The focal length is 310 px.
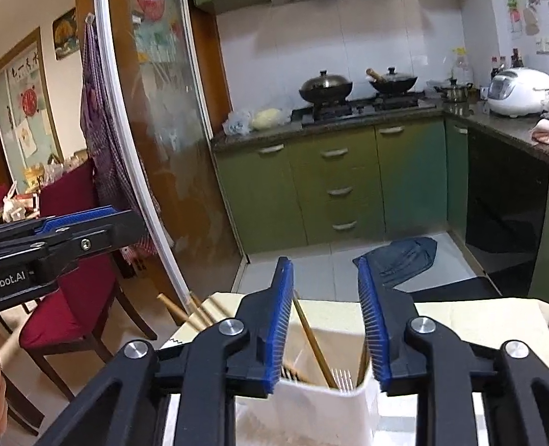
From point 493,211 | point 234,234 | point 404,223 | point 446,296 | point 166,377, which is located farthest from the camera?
point 234,234

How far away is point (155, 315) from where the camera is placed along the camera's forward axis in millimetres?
1769

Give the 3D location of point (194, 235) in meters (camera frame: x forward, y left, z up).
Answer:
(1.415, 0.366, -0.060)

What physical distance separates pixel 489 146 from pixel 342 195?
0.866 metres

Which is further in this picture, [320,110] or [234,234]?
[234,234]

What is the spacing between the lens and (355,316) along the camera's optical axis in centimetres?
47.3

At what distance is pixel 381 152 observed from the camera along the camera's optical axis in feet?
5.161

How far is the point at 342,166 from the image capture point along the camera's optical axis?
1.639 metres

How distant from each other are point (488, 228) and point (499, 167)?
322 mm

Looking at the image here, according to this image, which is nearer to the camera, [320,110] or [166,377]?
[166,377]

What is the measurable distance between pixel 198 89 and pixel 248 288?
1.161 m

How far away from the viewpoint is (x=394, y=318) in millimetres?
83

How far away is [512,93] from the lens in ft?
3.119

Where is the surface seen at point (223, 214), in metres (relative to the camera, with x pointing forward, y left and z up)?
(1.808, 0.299, 0.047)

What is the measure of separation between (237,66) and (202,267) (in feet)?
4.487

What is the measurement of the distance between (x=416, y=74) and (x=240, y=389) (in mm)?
2235

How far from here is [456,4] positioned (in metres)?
1.526

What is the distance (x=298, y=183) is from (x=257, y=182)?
0.759 ft

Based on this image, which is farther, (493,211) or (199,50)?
(199,50)

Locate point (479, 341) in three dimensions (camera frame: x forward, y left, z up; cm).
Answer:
(34.5, -27.4, -17.4)

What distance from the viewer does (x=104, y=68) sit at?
2.706 ft

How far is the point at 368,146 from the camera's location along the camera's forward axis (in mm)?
1566

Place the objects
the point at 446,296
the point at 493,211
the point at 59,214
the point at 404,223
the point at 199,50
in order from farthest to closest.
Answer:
the point at 404,223, the point at 199,50, the point at 446,296, the point at 493,211, the point at 59,214
